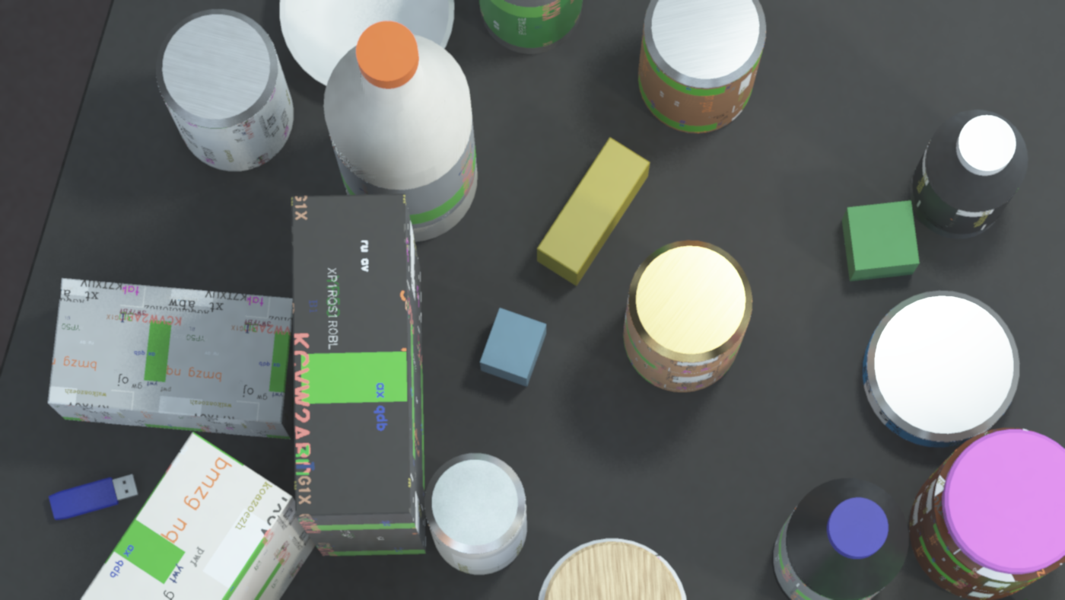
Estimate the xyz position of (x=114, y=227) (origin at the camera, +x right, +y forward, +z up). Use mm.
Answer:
(-239, 1929, 41)

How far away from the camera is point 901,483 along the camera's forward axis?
190.3cm

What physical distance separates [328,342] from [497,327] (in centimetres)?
20.6

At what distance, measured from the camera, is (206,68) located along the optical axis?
1819mm

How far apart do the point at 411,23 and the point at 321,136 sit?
8.3 centimetres

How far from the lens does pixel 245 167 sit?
1.92 meters

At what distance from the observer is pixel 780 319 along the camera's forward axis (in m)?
1.92

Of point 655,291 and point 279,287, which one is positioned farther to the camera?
point 279,287

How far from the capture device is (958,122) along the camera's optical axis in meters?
1.83

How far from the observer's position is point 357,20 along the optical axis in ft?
6.38

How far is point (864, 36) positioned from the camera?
6.386 ft

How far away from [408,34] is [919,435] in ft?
1.37

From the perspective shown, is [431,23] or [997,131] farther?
[431,23]

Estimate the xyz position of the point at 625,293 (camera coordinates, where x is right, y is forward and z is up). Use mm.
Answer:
(53, 1922, 4)

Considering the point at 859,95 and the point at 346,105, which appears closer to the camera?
the point at 346,105

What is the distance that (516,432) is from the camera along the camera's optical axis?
1909 mm

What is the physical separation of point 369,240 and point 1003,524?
0.36 metres
